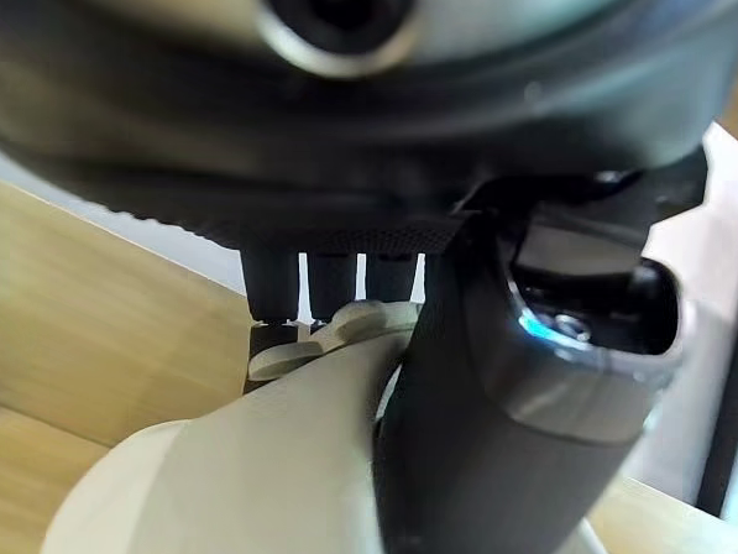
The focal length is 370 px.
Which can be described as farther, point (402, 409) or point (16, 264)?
point (16, 264)

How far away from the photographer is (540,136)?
5.4 cm

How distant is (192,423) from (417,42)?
7.9 centimetres

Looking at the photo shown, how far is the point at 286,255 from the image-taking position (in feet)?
0.391

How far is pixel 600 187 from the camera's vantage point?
0.060 m

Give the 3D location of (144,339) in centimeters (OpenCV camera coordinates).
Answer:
(-10.2, 2.9, 17.6)

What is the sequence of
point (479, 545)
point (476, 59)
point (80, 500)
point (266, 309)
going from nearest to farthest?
1. point (476, 59)
2. point (479, 545)
3. point (80, 500)
4. point (266, 309)

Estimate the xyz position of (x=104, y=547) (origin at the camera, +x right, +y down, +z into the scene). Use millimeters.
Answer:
(-45, 46, 64)

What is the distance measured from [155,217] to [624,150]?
0.250ft

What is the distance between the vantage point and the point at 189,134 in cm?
5.4

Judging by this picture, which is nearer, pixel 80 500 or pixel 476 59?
pixel 476 59

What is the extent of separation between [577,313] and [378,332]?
0.196 ft

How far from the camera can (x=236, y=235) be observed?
0.268 feet

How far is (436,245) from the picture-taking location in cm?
7.4

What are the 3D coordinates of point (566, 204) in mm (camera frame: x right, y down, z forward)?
(32, -11, 60)

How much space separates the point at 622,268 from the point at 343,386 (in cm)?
6.0

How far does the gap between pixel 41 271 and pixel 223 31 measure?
0.581ft

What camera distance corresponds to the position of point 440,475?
6.8 cm

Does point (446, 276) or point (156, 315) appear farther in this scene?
point (156, 315)

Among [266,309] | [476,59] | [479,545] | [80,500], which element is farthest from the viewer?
[266,309]

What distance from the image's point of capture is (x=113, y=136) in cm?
5.4

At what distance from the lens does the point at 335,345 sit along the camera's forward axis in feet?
0.386

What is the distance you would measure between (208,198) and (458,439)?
5.8cm
